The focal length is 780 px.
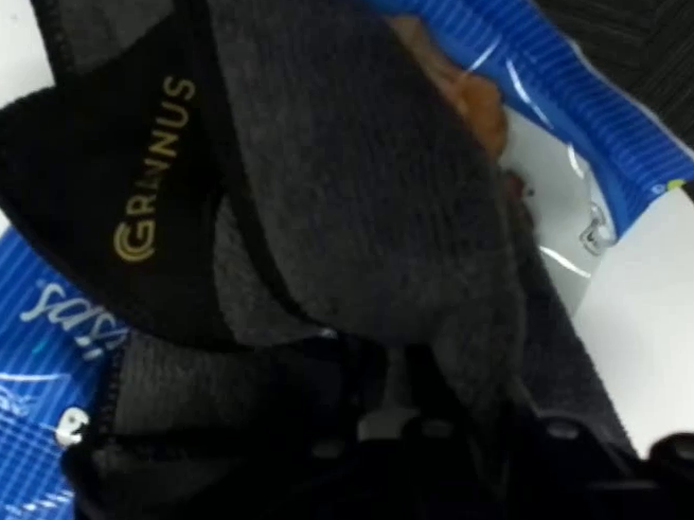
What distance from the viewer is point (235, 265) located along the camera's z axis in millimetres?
144

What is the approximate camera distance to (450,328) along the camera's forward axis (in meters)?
0.143

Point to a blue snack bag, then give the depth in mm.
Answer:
(16,404), 179 mm

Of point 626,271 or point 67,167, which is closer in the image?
point 67,167

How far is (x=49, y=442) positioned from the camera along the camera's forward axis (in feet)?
0.587

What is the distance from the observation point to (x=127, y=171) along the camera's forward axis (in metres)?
0.145

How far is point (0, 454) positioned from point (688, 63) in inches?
43.08

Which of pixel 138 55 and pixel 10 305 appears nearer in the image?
pixel 138 55

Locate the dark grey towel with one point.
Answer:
(355, 160)

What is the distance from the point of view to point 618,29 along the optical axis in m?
1.056

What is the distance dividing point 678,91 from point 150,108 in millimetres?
1072

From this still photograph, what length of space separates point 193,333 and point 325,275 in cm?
2.8

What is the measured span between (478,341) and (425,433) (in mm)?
23

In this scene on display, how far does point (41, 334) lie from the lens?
18.0 cm

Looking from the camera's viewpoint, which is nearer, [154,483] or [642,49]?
[154,483]

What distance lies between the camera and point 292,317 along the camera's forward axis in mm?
142

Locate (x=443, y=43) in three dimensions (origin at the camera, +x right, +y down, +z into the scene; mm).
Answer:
(21, -48, 179)

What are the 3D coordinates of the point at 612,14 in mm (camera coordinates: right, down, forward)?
(344, -318, 1052)

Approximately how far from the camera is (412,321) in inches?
5.60
